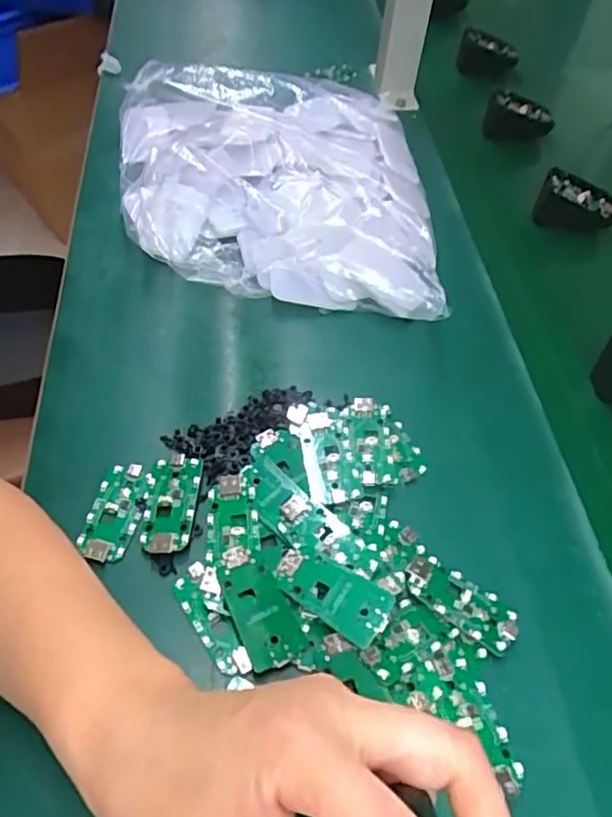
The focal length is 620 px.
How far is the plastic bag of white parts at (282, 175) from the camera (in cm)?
52.8
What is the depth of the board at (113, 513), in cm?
37.2
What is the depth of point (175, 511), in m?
0.37
